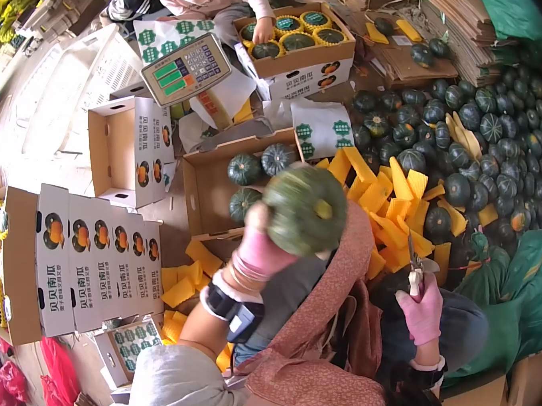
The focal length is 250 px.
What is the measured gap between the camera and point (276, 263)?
0.316 meters

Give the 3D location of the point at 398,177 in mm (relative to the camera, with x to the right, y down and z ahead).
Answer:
(383, -80, 658)

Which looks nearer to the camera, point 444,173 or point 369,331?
point 369,331

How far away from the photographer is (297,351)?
0.399 metres

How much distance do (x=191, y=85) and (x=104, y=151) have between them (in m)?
0.460

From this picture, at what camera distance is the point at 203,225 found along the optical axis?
704mm

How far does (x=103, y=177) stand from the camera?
0.773 meters

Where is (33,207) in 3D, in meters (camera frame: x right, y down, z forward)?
(-0.497, 0.000, 0.334)

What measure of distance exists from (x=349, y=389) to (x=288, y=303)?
18.8cm

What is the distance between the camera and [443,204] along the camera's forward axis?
2.178ft

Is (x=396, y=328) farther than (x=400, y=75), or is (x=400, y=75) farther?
(x=400, y=75)

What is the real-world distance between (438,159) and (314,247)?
2.476 feet

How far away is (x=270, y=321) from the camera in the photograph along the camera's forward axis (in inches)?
15.62

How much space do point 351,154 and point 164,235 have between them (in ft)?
2.329

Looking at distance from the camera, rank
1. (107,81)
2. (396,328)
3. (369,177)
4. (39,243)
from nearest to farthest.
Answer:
(39,243)
(396,328)
(369,177)
(107,81)

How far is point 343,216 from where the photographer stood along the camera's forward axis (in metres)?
0.269

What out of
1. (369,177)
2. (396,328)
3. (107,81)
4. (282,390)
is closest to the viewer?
(282,390)

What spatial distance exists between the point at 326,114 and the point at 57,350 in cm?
162.2

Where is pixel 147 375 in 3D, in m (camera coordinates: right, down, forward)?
(-0.117, 0.176, 0.177)

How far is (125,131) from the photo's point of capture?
2.460ft

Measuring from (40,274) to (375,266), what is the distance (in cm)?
78.5

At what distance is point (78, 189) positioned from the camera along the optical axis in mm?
959

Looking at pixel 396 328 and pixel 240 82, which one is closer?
pixel 396 328
